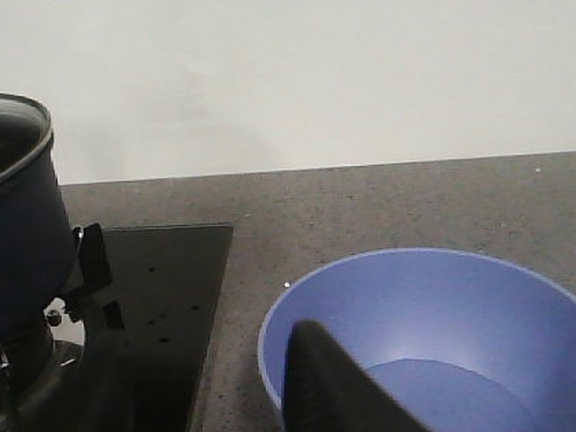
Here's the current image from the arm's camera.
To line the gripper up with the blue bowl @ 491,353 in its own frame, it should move 0.15 meters to the right and 0.13 meters down.
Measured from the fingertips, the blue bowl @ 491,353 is 0.28 meters away.
